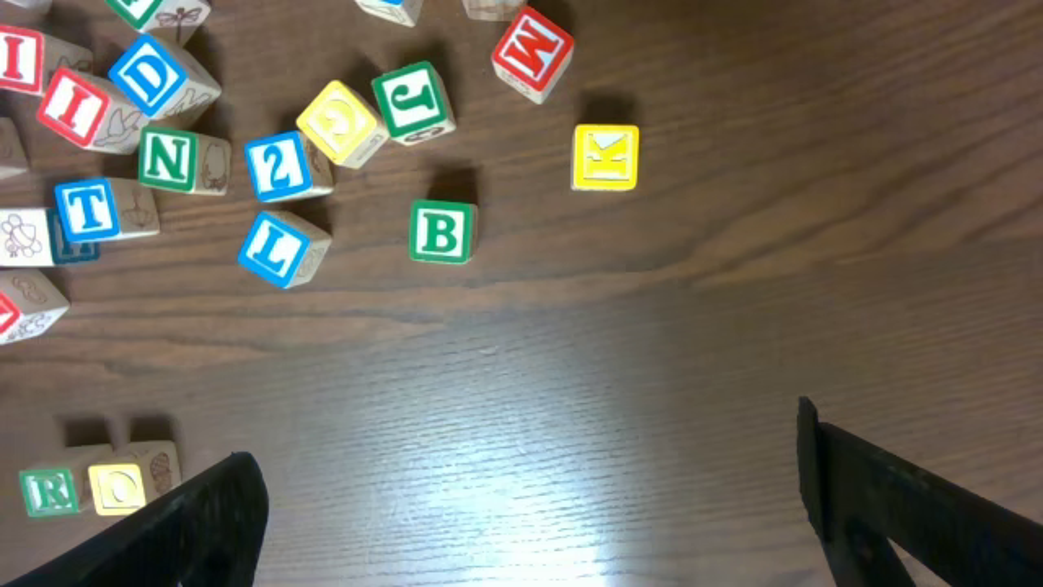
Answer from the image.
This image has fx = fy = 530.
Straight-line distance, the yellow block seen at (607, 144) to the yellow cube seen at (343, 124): 5 in.
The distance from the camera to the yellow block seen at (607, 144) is 10 in.
